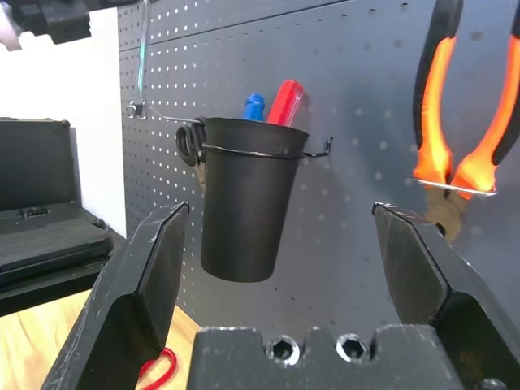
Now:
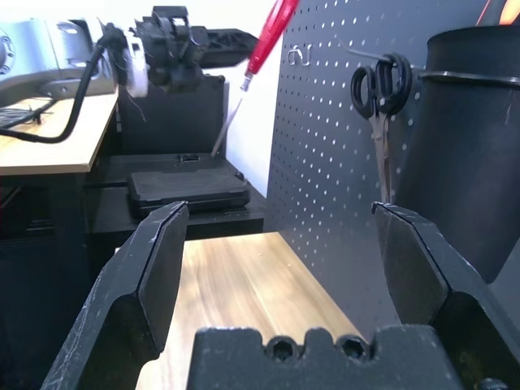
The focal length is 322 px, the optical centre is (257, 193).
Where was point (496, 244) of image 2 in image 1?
[266, 252]
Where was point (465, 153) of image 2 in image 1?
[234, 197]
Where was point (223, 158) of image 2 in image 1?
[79, 206]
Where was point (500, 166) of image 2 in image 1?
[254, 203]
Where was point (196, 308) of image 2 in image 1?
hidden
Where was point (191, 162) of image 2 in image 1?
[39, 217]
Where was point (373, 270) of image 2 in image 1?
[221, 288]
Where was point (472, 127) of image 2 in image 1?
[234, 180]
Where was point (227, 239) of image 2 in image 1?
[88, 292]
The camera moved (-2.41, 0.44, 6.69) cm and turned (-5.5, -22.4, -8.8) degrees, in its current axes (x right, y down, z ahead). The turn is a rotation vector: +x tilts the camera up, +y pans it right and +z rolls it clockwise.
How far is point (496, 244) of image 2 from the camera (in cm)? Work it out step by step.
Match in image 1: (266, 252)
Lens distortion: small
Corrected for the turn = (266, 252) rotated by (5.5, 22.4, 8.8) degrees = (391, 235)
Disparity in x = 391 - 496 = -105 px
Pixels from centre = 391 - 257 = 134 px
Depth = (focal length * move right - pixels from centre * move ahead) / disparity = (322 * (-2.41) - 134 * 6.69) / (-105) = (-776.02 - 896.46) / (-105) = -1672.48 / (-105) = 15.9 cm
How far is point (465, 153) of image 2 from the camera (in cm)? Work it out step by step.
Match in image 1: (234, 197)
Lens distortion: small
Corrected for the turn = (234, 197) rotated by (5.5, 22.4, 8.8) degrees = (365, 172)
Disparity in x = 365 - 465 = -100 px
Pixels from centre = 365 - 257 = 108 px
Depth = (focal length * move right - pixels from centre * move ahead) / disparity = (322 * (-2.41) - 108 * 6.69) / (-100) = (-776.02 - 722.52) / (-100) = -1498.54 / (-100) = 15.0 cm
